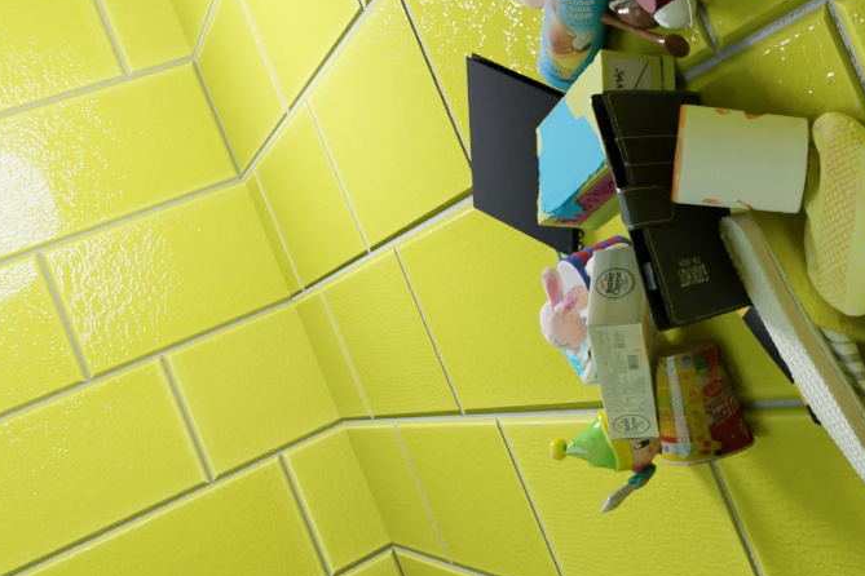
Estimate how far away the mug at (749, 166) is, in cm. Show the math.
Edges: (675, 153), (807, 168)
Physical size ~ 11.1 cm
Size in pixels = sqrt((807 - 675)**2 + (168 - 153)**2) = 133 px
Focal length ~ 1190 px
Distance from the camera = focal length * physical size / size in pixels = 1190 * 11.1 / 133 = 99.3 cm
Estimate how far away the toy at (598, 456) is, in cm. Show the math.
Edges: (558, 438), (618, 506)
Physical size ~ 10.7 cm
Size in pixels = sqrt((618 - 558)**2 + (506 - 438)**2) = 91 px
Distance from the camera = focal length * physical size / size in pixels = 1190 * 10.7 / 91 = 139.9 cm
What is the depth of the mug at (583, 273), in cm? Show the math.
Edges: (558, 273), (629, 241)
Physical size ~ 8.7 cm
Size in pixels = sqrt((629 - 558)**2 + (273 - 241)**2) = 78 px
Distance from the camera = focal length * physical size / size in pixels = 1190 * 8.7 / 78 = 132.7 cm
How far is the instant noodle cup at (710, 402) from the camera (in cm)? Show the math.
Edges: (703, 341), (703, 463)
Physical size ~ 12.8 cm
Size in pixels = 463 - 341 = 122 px
Distance from the camera = focal length * physical size / size in pixels = 1190 * 12.8 / 122 = 124.9 cm
